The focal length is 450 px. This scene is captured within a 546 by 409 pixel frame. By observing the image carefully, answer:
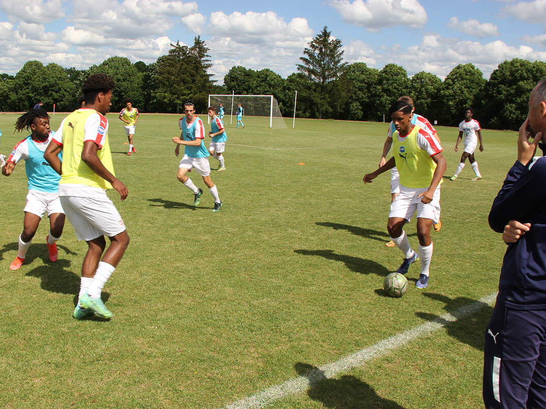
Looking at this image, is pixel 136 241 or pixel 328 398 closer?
pixel 328 398

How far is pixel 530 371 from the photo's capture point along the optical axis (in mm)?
2315

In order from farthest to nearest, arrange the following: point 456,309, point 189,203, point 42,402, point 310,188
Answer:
1. point 310,188
2. point 189,203
3. point 456,309
4. point 42,402

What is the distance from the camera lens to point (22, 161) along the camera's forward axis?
53.2ft

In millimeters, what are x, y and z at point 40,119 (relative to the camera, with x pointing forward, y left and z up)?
(5886, 3053, 1118)

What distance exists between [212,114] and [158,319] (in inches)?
529

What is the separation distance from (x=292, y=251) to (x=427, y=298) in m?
2.31

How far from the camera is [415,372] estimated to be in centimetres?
382

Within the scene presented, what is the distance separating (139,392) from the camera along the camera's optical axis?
11.4 feet

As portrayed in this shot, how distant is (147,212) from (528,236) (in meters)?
8.09

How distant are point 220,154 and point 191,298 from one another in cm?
1108

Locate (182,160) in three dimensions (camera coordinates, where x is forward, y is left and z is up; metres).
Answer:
(10.10, 2.03, 0.99)

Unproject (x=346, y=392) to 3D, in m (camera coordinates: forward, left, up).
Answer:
(3.52, -0.58, -1.49)

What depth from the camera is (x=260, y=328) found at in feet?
14.8

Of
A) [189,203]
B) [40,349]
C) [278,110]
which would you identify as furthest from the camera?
[278,110]

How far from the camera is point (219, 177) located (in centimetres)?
1421

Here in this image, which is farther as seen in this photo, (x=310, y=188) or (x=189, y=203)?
(x=310, y=188)

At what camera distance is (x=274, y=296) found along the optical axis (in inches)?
209

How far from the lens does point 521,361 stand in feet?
7.55

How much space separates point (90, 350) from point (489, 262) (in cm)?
569

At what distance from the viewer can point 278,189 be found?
39.8ft

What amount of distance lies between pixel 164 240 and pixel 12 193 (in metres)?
5.71

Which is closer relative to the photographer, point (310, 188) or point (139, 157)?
point (310, 188)
